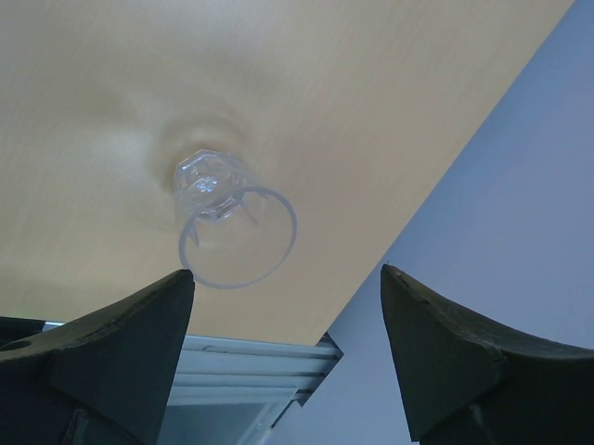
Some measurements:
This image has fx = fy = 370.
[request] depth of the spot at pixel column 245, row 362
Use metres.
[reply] approximately 0.379 m
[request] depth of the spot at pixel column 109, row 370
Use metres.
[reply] approximately 0.083 m
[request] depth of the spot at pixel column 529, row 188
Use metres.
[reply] approximately 0.313 m
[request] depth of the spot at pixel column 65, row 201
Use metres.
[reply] approximately 0.209 m
